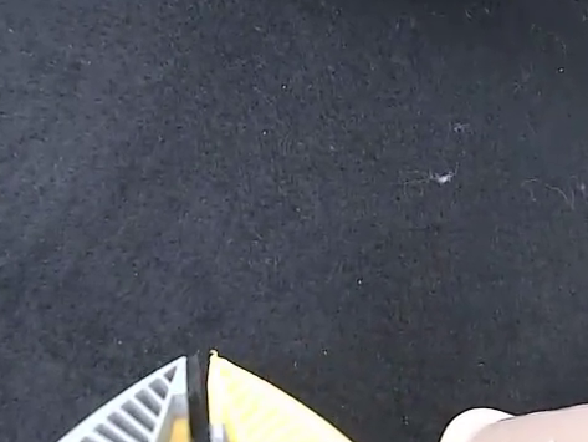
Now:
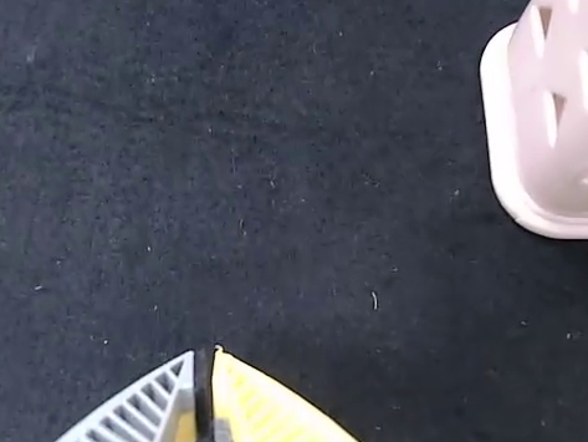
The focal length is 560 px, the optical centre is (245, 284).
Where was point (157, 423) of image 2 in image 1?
on the gripper
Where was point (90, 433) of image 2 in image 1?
on the gripper
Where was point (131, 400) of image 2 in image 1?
on the gripper
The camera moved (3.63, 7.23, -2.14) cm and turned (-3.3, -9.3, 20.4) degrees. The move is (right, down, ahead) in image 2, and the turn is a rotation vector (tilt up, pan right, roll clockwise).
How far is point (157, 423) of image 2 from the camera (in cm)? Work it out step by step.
In image 1: it moves with the camera, so can't triangulate
Depth ≈ 10.9 cm
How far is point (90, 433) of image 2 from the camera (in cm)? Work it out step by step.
In image 1: it moves with the camera, so can't triangulate
Depth ≈ 10.3 cm
